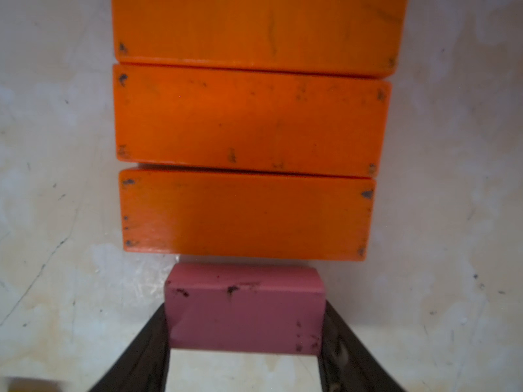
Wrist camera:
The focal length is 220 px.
[request] If the photo were a map with north at the top, would the small pink block located at (234, 308) be south of the orange bar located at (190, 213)? Answer in JSON.
[reply] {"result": "yes"}
[request] Suppose the image is mirrored top-to-bottom; is the orange bar then positioned higher in it than the small pink block located at (234, 308)? Answer in JSON.
[reply] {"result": "no"}
